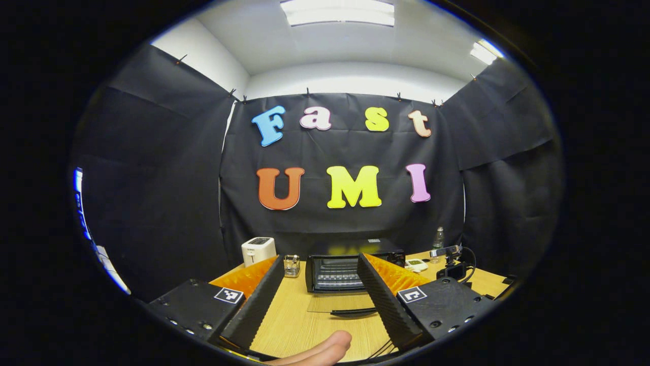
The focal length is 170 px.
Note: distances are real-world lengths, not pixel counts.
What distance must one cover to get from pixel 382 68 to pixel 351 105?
3.480ft

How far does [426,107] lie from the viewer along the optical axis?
1.098m

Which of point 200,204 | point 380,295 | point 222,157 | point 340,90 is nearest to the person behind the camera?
point 380,295

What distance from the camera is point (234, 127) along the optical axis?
1.046 m

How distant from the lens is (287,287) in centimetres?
51.5

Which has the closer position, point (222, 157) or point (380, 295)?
point (380, 295)

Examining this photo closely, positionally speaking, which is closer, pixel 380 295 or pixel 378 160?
pixel 380 295

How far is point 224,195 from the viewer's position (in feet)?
3.212

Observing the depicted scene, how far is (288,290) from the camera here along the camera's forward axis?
492mm

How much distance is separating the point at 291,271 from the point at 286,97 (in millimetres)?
1367

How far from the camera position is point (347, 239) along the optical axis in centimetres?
95.9

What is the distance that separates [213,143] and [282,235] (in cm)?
85.4

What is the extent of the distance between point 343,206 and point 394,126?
0.806 m

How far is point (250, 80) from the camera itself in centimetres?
141.3

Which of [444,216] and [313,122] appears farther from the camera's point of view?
[313,122]

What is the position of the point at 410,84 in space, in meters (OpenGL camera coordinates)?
(0.967, 1.274, -1.244)

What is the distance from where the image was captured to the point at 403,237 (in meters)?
0.933

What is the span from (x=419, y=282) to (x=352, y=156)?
103.7cm

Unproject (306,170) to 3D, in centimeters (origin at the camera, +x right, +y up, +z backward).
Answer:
(-10.1, 12.0, -104.5)

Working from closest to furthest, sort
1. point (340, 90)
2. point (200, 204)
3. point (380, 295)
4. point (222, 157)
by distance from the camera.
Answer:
point (380, 295) → point (200, 204) → point (222, 157) → point (340, 90)

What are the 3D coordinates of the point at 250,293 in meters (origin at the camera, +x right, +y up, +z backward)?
(-0.046, -0.077, -0.074)

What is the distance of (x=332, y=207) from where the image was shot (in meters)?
0.997

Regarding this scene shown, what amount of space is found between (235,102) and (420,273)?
72.17 inches
